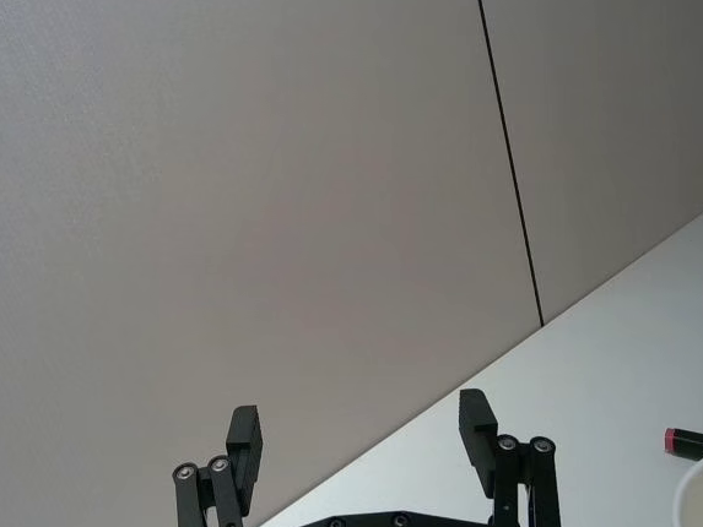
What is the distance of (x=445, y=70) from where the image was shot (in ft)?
1.334

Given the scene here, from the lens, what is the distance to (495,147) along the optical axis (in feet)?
1.469

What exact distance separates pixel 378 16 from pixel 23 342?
1.079 feet

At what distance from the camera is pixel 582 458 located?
14.04 inches

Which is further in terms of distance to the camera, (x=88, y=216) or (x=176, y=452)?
(x=176, y=452)

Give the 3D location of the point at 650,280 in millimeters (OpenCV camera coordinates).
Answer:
(339, 19, 552)

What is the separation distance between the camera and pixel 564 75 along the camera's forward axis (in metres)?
0.486

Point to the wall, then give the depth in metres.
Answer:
(254, 212), 0.336 metres

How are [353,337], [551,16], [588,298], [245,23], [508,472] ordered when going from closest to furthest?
[508,472] → [245,23] → [353,337] → [551,16] → [588,298]

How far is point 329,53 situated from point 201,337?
0.731 feet

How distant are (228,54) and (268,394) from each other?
0.789ft

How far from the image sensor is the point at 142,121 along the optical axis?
0.291 m

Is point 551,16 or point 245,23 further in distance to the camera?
point 551,16

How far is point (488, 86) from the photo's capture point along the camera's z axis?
434mm

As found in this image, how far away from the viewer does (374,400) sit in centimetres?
41.5

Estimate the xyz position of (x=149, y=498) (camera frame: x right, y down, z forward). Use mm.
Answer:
(-137, 159, 325)

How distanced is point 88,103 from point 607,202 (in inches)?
20.67

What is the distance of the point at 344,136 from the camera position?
36.4 centimetres
